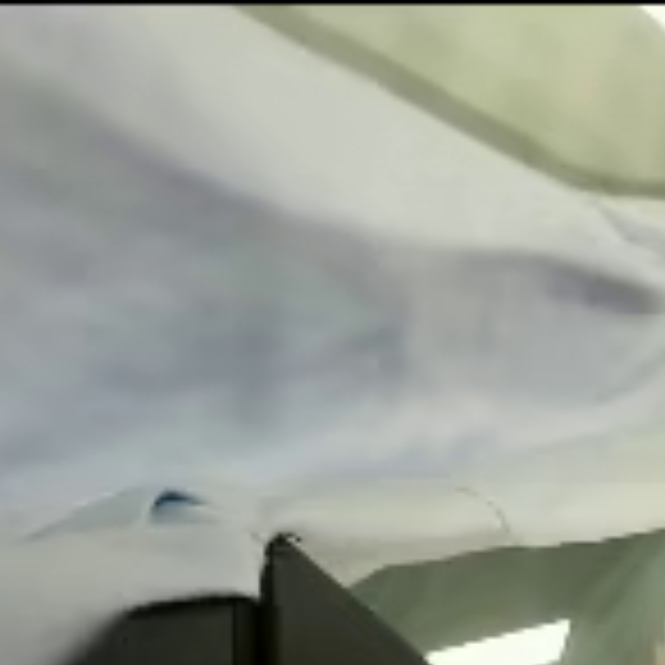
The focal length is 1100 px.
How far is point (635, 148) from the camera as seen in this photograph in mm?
528

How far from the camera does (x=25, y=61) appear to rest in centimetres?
25.0

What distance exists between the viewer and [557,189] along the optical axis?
458 mm

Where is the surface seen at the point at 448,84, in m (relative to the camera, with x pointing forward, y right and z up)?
(0.397, 0.041, 0.088)

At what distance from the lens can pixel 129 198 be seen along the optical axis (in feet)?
0.925

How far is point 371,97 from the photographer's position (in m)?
0.355

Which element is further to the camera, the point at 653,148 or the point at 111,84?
the point at 653,148

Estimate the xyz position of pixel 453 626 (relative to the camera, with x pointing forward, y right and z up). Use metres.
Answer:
(0.488, 0.054, -0.132)

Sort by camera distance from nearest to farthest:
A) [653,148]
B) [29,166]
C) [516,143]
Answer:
[29,166], [516,143], [653,148]

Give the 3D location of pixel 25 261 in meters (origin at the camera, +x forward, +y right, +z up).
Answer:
(0.265, -0.075, 0.017)

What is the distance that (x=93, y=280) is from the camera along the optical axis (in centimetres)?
28.1

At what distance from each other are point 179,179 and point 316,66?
2.59 inches

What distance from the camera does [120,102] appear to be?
0.889ft

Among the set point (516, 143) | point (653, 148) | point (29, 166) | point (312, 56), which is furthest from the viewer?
point (653, 148)

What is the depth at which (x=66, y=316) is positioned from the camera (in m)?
0.276

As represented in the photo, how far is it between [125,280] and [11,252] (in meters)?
0.036

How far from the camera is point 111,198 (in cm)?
27.8

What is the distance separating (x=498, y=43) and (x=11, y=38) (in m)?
0.220

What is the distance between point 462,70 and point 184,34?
14.6 cm

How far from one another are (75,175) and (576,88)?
0.876 feet

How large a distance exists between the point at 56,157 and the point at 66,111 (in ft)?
0.036

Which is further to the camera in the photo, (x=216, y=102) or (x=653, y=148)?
(x=653, y=148)
